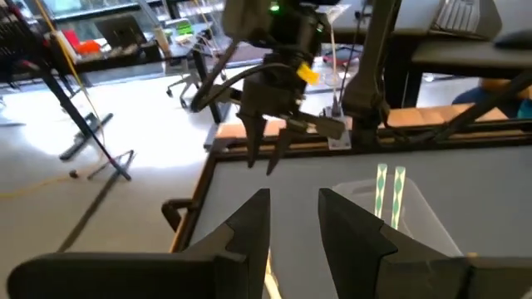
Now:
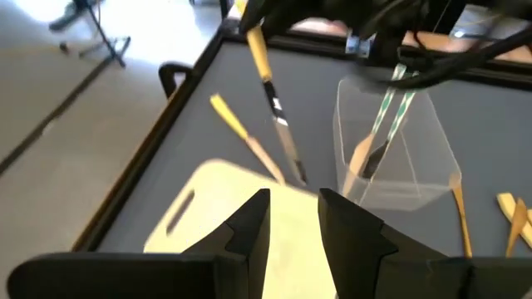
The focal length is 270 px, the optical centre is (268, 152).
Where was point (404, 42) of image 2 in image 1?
[379, 127]
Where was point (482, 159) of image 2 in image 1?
[492, 232]
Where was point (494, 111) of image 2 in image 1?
[485, 175]
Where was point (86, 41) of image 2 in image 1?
[93, 164]
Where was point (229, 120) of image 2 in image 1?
hidden
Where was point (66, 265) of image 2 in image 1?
on the gripper
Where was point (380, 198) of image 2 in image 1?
out of view
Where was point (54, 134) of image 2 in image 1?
hidden
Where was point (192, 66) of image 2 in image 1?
[191, 198]
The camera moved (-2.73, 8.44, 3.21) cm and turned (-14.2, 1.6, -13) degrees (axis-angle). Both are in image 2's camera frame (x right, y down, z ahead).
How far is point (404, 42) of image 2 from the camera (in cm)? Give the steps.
Match in image 1: (379, 127)
Lens distortion: small
Without the rotation = (379, 127) rotated by (14.2, -1.6, 13) degrees = (385, 84)
Disparity in y = 84 - 42 = 42 px
Pixels from centre = 84 - 152 = -68 px
Depth = (focal length · move down - pixels from centre · move ahead) / disparity = (270 · 8.44 - (-68) · 3.21) / 42 = (2278.8 - (-218.28)) / 42 = 2497.08 / 42 = 59.5 cm
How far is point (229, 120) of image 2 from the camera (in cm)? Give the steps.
Match in image 1: hidden, so can't triangulate
Depth ≈ 46.8 cm
